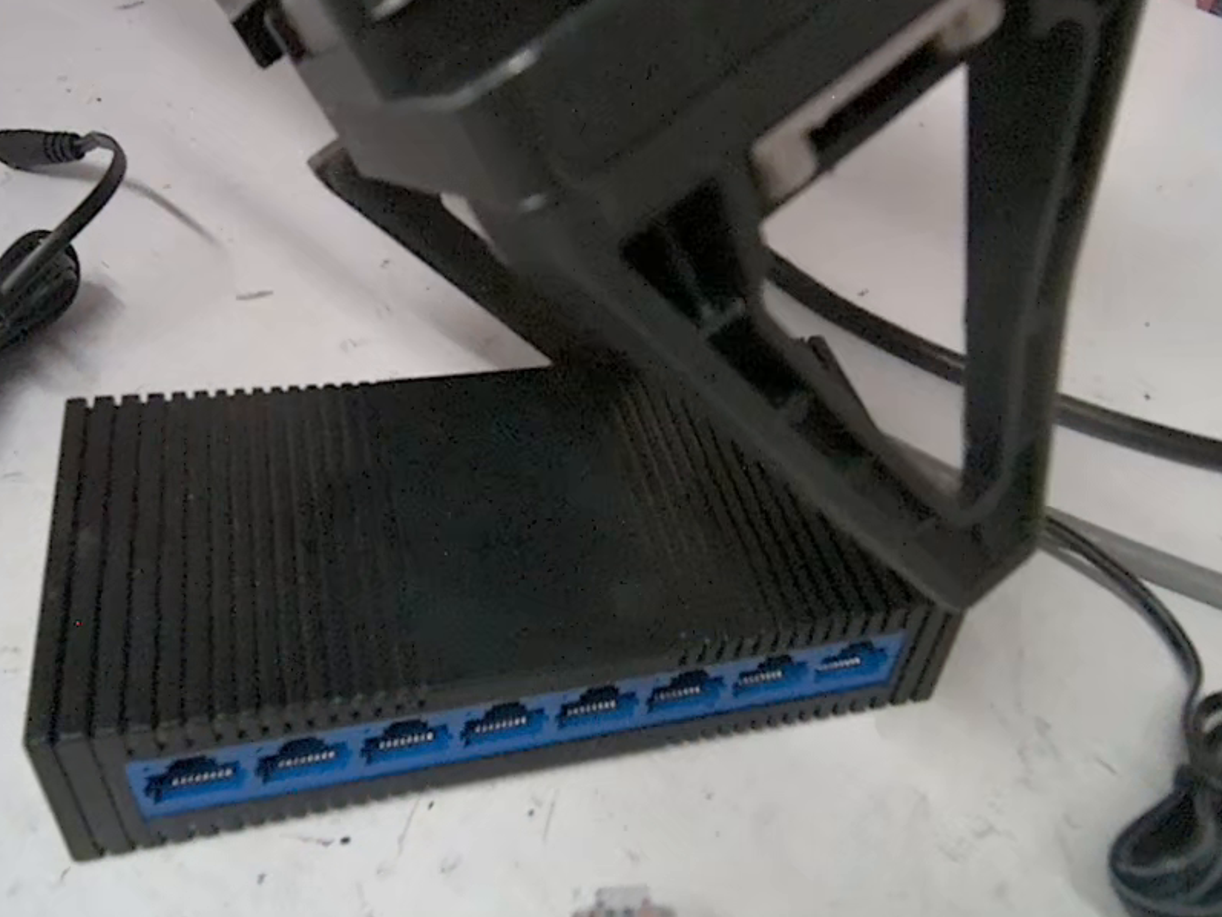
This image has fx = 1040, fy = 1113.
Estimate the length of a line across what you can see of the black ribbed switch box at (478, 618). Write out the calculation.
Actual size ≈ 6.7 cm
Opposite edges: (432, 379), (508, 772)
Size in the image = √((508 - 432)² + (772 - 379)²) = 400 px
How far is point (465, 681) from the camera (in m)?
0.15
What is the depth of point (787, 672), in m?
0.17
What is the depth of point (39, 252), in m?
0.20
